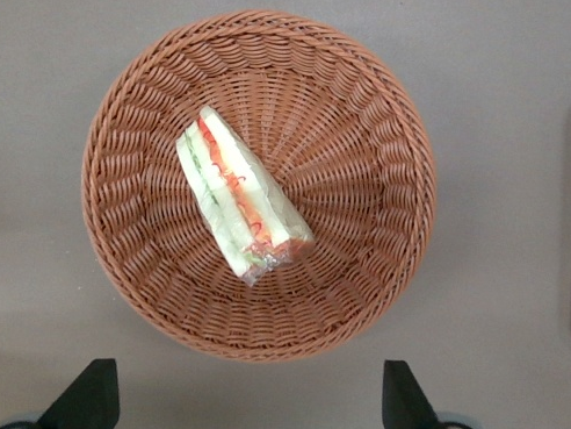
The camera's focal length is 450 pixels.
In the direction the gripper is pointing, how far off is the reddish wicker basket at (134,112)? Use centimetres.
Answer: 22.9 centimetres
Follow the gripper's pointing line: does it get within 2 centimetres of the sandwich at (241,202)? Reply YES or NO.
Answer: NO
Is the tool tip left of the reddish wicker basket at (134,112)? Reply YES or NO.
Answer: NO
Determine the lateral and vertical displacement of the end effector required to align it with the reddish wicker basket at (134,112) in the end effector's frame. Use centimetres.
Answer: left: 11.3 centimetres and up: 10.7 centimetres
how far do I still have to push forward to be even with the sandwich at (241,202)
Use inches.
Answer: 6.5 inches
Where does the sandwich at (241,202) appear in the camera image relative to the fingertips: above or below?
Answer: above
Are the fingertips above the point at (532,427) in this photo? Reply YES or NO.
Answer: YES
